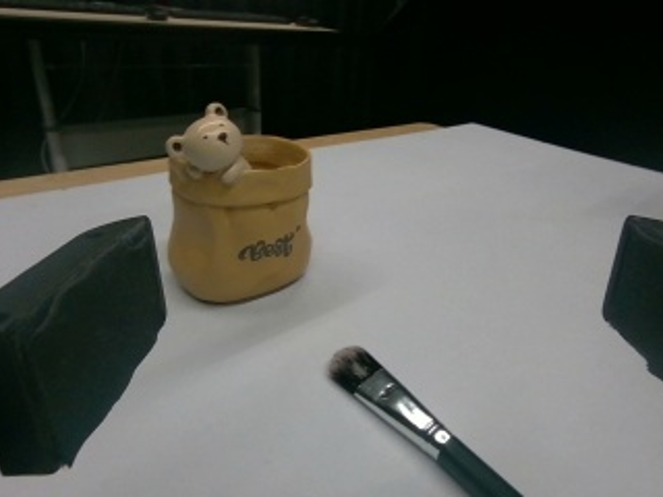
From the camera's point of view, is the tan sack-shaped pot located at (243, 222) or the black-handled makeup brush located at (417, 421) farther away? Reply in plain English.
In terms of distance to the camera, between the black-handled makeup brush located at (417, 421) and the tan sack-shaped pot located at (243, 222) the larger belongs to the tan sack-shaped pot.

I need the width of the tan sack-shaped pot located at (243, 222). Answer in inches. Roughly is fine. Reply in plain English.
The estimated width of the tan sack-shaped pot located at (243, 222) is 3 inches.

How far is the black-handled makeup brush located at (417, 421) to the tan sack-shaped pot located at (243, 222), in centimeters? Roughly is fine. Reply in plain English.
The vector from the black-handled makeup brush located at (417, 421) to the tan sack-shaped pot located at (243, 222) has a length of 13 centimeters.

